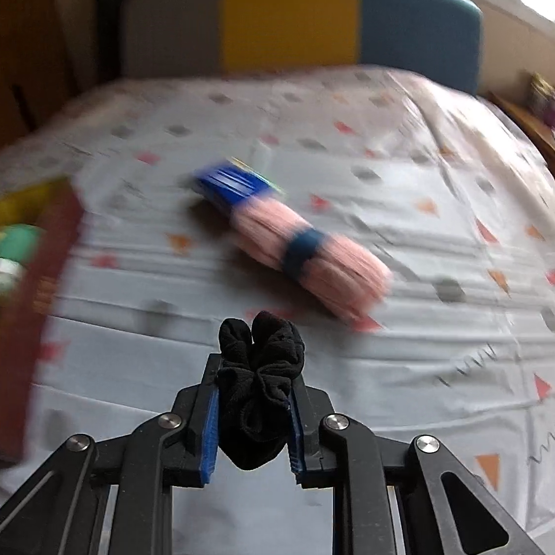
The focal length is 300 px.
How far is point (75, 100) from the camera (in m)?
0.67
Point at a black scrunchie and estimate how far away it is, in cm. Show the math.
Position in the image: (261, 373)
Endpoints: (218, 389), (290, 392)
Span in pixels = √((290 − 218)² + (392 − 389)²) = 72 px
Real span ≈ 2.4 cm
Depth = focal length × real span ÷ span in pixels = 300 × 2.4 ÷ 72 = 10.0 cm
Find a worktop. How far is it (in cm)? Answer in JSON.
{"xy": [449, 334], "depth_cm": 19.5}
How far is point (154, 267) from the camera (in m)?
0.24
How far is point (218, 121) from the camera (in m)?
0.43
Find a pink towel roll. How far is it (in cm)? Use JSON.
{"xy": [307, 255], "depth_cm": 20.6}
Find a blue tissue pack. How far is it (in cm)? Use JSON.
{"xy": [232, 184], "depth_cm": 26.3}
